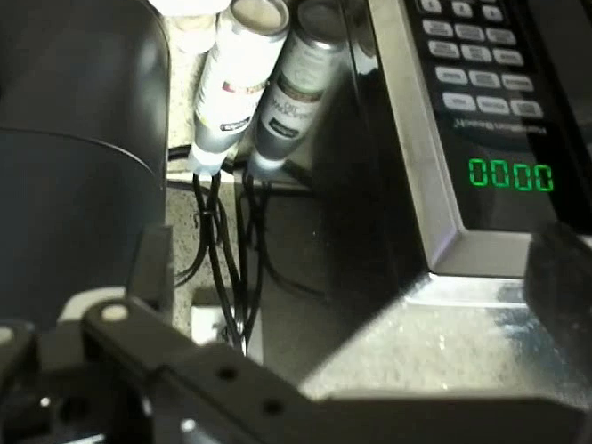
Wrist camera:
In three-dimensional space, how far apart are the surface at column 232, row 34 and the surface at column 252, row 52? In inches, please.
0.8 inches.
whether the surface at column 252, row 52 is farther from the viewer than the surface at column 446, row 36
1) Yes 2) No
1
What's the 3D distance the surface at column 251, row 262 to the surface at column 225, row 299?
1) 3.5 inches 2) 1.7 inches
2
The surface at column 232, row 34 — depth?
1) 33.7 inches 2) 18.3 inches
2
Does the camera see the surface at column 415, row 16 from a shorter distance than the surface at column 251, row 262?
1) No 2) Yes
2
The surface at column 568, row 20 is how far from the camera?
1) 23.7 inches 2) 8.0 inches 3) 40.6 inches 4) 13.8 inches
4
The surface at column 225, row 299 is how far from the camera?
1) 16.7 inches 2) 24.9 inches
2
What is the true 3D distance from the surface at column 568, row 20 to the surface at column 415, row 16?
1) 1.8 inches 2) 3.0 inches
2
